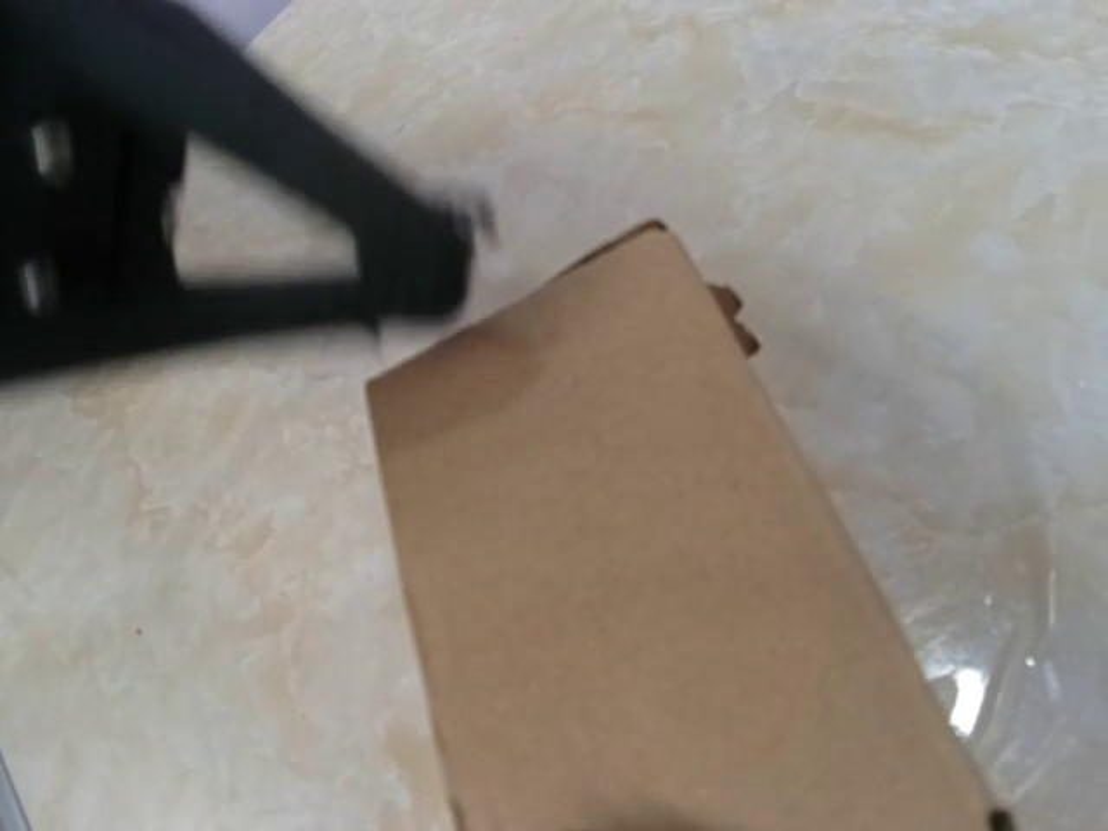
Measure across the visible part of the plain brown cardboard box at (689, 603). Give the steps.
Actual span ≈ 5.9 cm
Edge pixels: (439, 744), (837, 520)
Span in pixels = √((837 - 439)² + (744 - 520)²) = 457 px
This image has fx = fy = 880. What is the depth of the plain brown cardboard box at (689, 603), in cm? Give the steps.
Distance = focal length × actual span / span in pixels = 880 × 5.9 / 457 = 11.4 cm
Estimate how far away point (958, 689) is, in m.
0.178
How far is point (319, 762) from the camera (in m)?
0.243
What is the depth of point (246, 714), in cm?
26.5
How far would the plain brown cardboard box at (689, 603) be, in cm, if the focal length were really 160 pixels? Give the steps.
Distance = focal length × actual span / span in pixels = 160 × 5.9 / 457 = 2.1 cm
